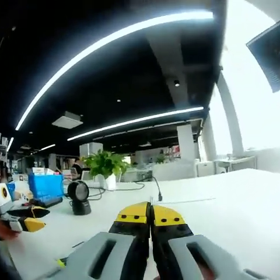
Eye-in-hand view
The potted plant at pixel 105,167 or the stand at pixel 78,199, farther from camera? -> the potted plant
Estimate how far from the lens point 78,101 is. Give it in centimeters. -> around 312.4 cm
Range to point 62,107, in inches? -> around 127.3 in
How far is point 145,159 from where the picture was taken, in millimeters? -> around 5509 mm
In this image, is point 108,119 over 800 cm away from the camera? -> nope
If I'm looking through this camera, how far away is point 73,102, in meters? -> around 3.116 m
